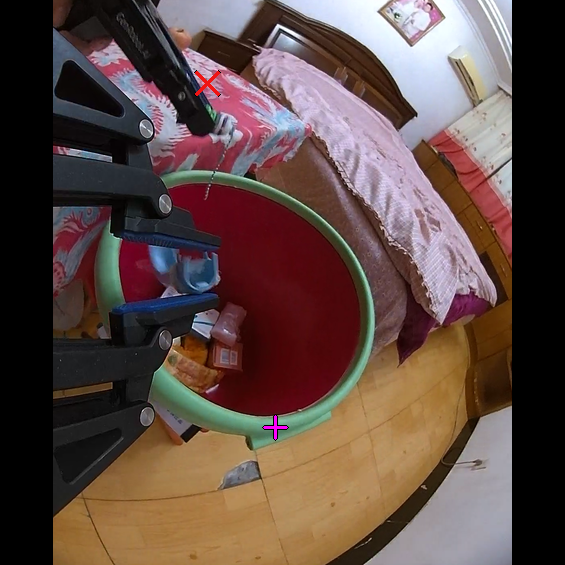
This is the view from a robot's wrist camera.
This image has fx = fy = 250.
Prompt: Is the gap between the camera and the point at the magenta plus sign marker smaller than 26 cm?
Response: yes

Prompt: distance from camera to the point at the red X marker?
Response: 30.0 cm

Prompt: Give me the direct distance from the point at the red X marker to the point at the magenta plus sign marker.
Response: 46.1 cm

